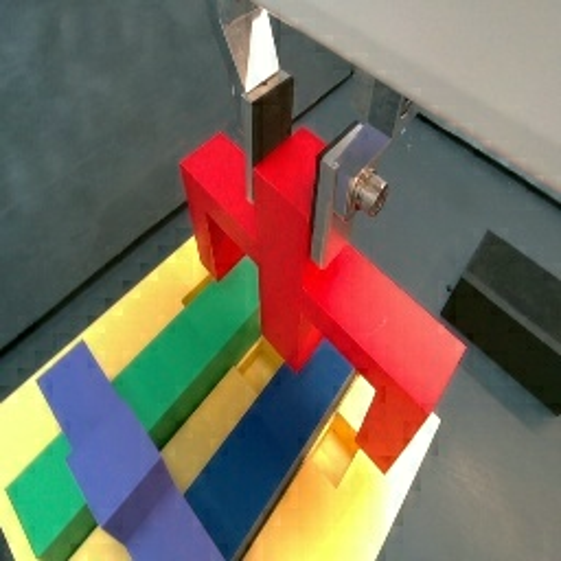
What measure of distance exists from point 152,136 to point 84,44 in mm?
87

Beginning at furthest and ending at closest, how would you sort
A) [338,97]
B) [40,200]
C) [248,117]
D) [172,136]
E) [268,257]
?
1. [338,97]
2. [172,136]
3. [40,200]
4. [268,257]
5. [248,117]

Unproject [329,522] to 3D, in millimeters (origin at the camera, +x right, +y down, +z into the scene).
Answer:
(34, 110, 209)

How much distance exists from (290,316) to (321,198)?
70 mm

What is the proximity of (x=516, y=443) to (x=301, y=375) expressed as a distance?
0.212 meters

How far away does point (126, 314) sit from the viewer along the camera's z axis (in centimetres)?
27.0

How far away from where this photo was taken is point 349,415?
0.793 feet

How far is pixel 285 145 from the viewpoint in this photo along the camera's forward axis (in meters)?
0.146

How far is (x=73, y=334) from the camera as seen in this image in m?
0.319

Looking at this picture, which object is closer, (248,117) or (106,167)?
(248,117)

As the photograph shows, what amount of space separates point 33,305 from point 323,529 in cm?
28.9

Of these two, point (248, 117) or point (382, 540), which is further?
point (382, 540)

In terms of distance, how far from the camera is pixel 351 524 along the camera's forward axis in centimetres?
20.9

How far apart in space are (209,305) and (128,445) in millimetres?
105

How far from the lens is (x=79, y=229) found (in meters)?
0.335

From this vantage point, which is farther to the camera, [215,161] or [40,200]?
[40,200]

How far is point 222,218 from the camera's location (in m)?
0.182

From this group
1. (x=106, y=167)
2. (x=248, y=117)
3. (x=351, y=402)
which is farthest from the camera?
(x=106, y=167)

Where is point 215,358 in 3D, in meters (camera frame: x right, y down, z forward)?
(-0.039, 0.038, 0.231)

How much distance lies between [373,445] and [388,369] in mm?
52

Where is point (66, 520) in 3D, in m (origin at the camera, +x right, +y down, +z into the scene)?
(-0.109, 0.094, 0.179)

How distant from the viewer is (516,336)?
0.302m

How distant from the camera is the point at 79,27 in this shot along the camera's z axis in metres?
0.331
